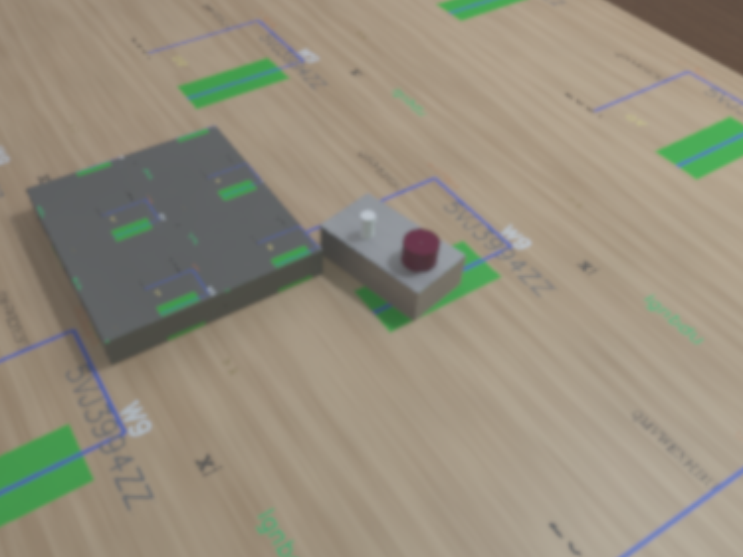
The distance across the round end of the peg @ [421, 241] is 2.1 centimetres.
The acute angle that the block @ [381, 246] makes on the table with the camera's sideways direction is 43 deg.
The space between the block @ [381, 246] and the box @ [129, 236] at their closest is 0.8 centimetres.
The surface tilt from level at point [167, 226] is 0 deg.
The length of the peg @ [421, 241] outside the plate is 1.4 centimetres.
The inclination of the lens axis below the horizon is 47 deg.
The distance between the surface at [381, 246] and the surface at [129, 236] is 14.7 centimetres.
